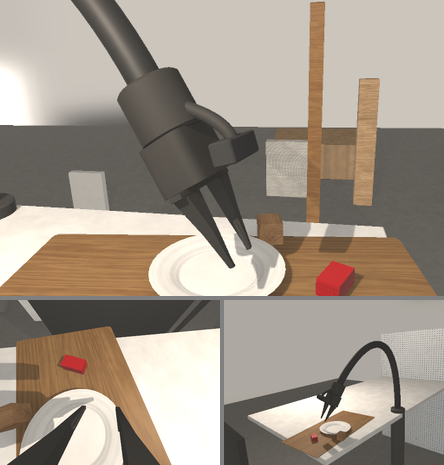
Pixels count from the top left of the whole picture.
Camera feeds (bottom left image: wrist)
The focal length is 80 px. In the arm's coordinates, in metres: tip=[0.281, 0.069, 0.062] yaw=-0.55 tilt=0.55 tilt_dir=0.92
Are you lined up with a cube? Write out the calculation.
Cube: at (14, 415)
Spot straight below the gripper: (101, 406)
Gap right in the picture ≈ -0.131 m
Gap up in the picture ≈ -0.017 m
Picture right, in the arm's axes = (cos(yaw), sin(yaw)) = (cos(-0.55), sin(-0.55)) = (0.853, -0.523)
Picture up, in the arm's axes = (-sin(yaw), cos(yaw)) = (0.523, 0.853)
Move = gap right × picture right + gap up × picture up = -0.131 × (0.853, -0.523) + (-0.017) × (0.523, 0.853) = (-0.121, 0.054) m
New position = tip + move = (0.281, 0.069) + (-0.121, 0.054) = (0.160, 0.123) m
Length of the move = √((-0.121)² + 0.054²) = 0.133 m
Lined up (within 0.02 m)? 0.133 ≥ 0.02, so no
